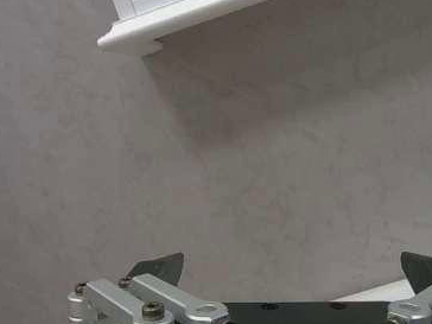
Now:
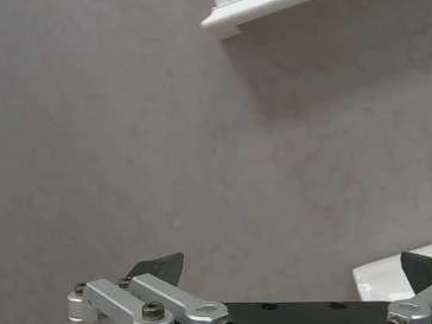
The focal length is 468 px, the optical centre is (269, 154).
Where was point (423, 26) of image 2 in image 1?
[371, 40]
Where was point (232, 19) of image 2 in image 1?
[138, 34]
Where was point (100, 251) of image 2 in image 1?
[11, 292]
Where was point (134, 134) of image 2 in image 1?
[47, 162]
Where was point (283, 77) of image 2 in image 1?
[213, 98]
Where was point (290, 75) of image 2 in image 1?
[221, 95]
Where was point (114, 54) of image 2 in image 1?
[22, 71]
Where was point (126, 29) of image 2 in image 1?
[34, 43]
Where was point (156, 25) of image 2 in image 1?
[68, 39]
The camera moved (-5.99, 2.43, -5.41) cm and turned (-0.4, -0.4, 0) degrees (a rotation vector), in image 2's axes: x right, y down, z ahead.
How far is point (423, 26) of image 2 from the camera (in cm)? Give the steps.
In image 1: (371, 40)
Lens distortion: small
With the camera's turn undone = (371, 40) rotated by (0.4, 0.4, 0) degrees = (375, 36)
Disparity in x = 375 - 423 = -48 px
Pixels from centre = 375 - 269 = 106 px
Depth = (focal length × move right - pixels from centre × move ahead) / disparity = (468 × (-5.99) - 106 × (-5.41)) / (-48) = (-2803.32 - (-573.46)) / (-48) = -2229.86 / (-48) = 46.5 cm
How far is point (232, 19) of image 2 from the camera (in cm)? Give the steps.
In image 1: (138, 34)
Lens distortion: small
With the camera's turn undone = (138, 34) rotated by (0.4, 0.4, 0) degrees = (141, 31)
Disparity in x = 141 - 232 = -91 px
Pixels from centre = 141 - 269 = -128 px
Depth = (focal length × move right - pixels from centre × move ahead) / disparity = (468 × (-5.99) - (-128) × (-5.41)) / (-91) = (-2803.32 - 692.48) / (-91) = -3495.8 / (-91) = 38.4 cm
